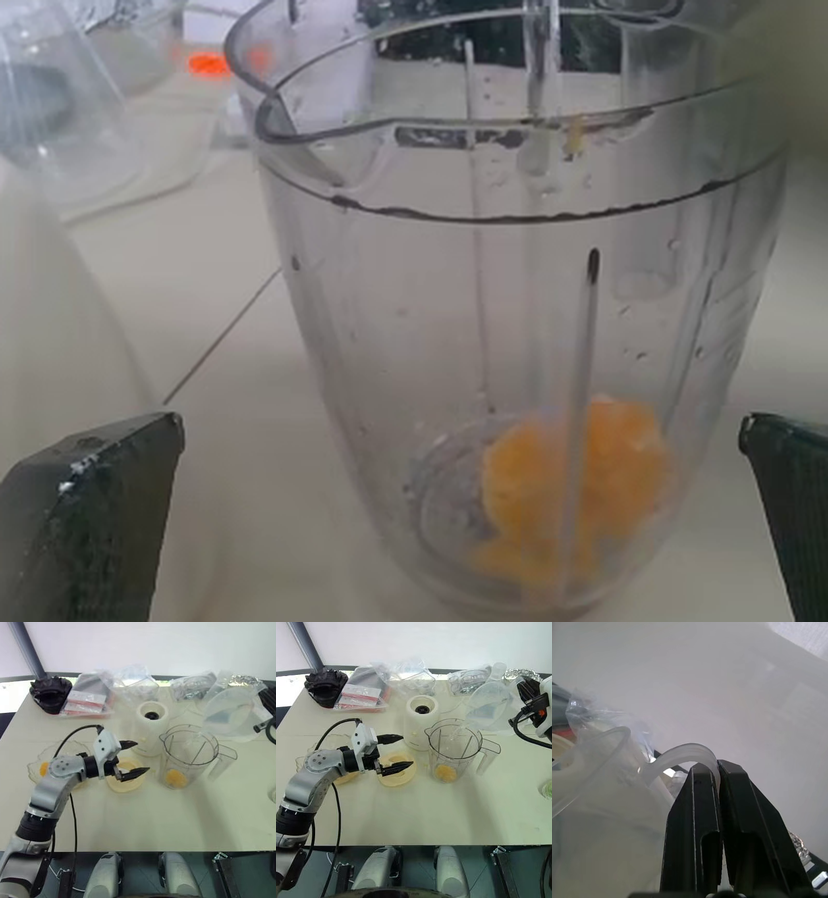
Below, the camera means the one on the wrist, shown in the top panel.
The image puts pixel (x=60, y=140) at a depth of fifty-seven centimetres.
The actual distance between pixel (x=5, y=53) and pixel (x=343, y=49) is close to forty centimetres.
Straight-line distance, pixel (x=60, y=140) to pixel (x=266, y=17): forty-one centimetres.
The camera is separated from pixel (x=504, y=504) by twenty-two centimetres.
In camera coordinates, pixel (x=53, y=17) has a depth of fifty-four centimetres.
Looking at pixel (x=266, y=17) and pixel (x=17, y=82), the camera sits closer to pixel (x=266, y=17).
